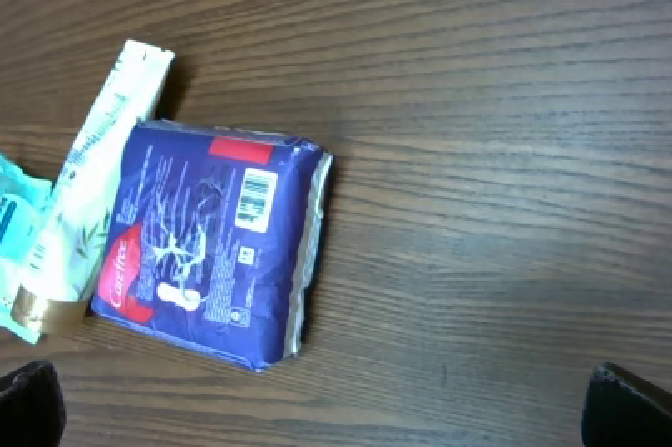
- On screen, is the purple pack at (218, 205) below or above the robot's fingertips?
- above
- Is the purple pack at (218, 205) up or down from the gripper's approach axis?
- down
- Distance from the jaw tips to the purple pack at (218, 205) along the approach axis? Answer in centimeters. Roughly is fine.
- 20 centimetres
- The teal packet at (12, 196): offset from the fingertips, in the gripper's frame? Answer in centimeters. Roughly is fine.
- left 23 centimetres, down 10 centimetres, forward 29 centimetres
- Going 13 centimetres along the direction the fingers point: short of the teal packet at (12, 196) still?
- yes
